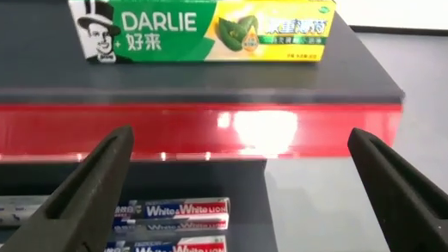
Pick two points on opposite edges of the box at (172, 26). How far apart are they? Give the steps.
True span: about 19.2 cm
Endpoints: (76, 26), (330, 26)
Apparent span = 330 - 76 = 254 px
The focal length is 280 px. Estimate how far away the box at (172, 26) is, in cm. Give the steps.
Distance = focal length * true span / apparent span = 280 * 19.2 / 254 = 21.2 cm
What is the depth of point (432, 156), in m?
1.53
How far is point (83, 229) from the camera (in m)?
0.08
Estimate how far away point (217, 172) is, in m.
0.64
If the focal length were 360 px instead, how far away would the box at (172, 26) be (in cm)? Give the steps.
Distance = focal length * true span / apparent span = 360 * 19.2 / 254 = 27.2 cm
